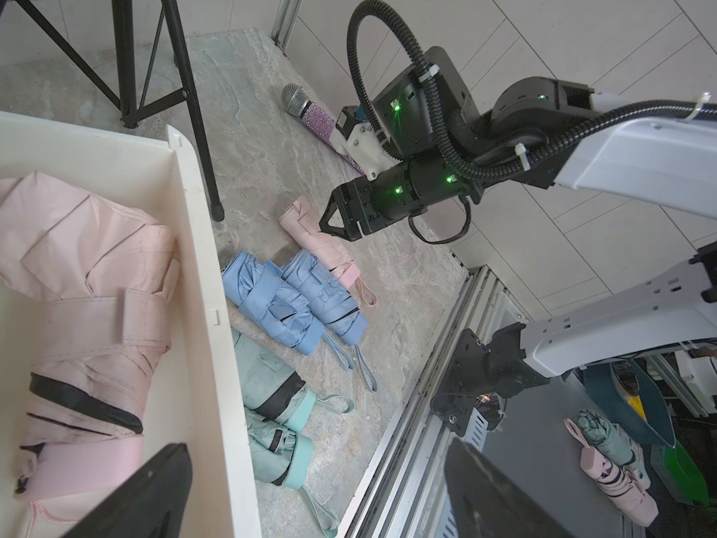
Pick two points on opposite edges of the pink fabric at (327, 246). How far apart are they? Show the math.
Actual size ~ 21.2 cm
Opposite edges: (289, 207), (376, 297)
Size in the image = sqrt((376 - 289)**2 + (297 - 207)**2) = 125 px
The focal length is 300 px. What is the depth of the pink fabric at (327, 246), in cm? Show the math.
Distance from the camera = focal length * actual size / size in the image = 300 * 21.2 / 125 = 50.9 cm
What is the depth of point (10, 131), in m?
0.162
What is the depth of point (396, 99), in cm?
27.1
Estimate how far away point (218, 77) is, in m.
0.556
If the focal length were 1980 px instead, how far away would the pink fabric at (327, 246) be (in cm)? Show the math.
Distance from the camera = focal length * actual size / size in the image = 1980 * 21.2 / 125 = 335.8 cm
